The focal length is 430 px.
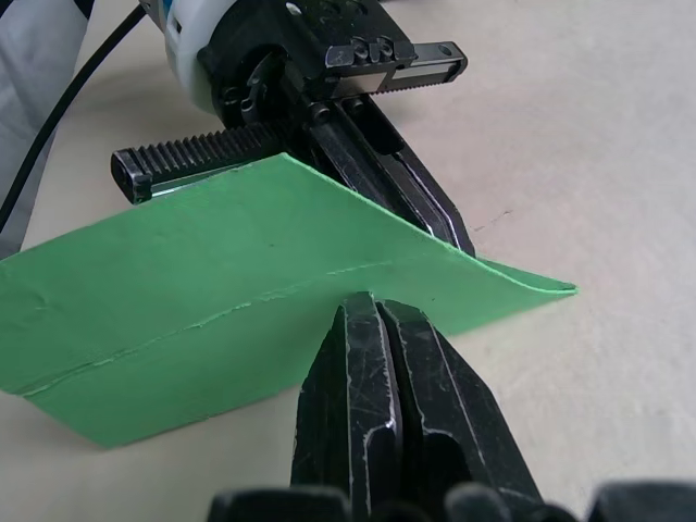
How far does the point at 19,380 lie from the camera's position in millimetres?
98

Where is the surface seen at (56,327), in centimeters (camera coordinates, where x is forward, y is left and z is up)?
(9.0, 6.2, -1.5)

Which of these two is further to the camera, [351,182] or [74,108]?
[74,108]

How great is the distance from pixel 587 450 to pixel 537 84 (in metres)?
0.14

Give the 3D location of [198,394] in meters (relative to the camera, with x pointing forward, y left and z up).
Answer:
(0.115, 0.040, -0.037)

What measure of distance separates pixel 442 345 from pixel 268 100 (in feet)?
0.30

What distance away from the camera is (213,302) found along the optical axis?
96 mm

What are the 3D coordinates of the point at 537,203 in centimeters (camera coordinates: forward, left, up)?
(14.4, -6.5, 1.8)

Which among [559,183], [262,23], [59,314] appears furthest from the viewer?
[559,183]

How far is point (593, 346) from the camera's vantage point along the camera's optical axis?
0.375ft

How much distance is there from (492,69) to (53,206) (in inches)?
8.10

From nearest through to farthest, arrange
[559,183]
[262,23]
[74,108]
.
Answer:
1. [262,23]
2. [559,183]
3. [74,108]

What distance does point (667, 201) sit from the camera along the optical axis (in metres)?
0.14

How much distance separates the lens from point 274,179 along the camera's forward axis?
3.08 inches

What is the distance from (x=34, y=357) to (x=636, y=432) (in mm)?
141

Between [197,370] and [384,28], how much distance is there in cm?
10.8

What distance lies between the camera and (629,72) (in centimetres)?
17.4

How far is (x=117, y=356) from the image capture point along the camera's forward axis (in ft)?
0.33

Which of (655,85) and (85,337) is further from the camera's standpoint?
(655,85)

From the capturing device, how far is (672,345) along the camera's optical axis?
11.0 centimetres

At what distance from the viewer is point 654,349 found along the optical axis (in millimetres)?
111

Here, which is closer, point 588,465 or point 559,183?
point 588,465
